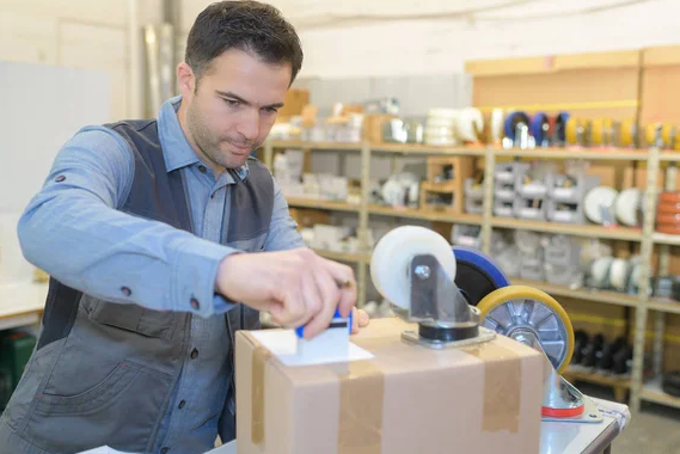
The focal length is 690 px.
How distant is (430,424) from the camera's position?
3.11ft

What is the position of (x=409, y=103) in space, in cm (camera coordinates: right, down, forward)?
(49, -88, 487)

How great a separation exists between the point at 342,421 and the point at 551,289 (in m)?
3.40

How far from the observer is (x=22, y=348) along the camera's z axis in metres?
3.18

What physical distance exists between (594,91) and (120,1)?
3836 mm

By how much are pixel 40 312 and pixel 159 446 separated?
2097 millimetres

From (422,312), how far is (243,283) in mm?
327

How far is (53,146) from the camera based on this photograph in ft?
12.5

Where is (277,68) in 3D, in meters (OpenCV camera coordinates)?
(-0.12, -0.29, 1.27)

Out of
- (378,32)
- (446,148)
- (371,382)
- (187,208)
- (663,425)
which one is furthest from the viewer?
(378,32)

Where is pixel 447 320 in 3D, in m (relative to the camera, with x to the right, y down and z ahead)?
(0.16, 0.14, 1.05)

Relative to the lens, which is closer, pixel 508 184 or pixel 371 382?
pixel 371 382

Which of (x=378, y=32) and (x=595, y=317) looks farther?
(x=378, y=32)

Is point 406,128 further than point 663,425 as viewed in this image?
Yes

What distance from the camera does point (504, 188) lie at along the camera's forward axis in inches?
167

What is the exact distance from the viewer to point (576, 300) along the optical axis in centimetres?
436

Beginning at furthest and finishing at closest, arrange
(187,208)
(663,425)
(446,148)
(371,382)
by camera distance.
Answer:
1. (446,148)
2. (663,425)
3. (187,208)
4. (371,382)

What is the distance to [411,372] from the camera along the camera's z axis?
0.93 m

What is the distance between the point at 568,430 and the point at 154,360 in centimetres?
83

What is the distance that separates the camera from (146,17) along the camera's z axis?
5.97 meters

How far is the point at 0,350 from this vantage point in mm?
3274

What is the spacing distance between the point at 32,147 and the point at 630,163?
11.2ft

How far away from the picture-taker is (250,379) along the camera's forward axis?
1.01m
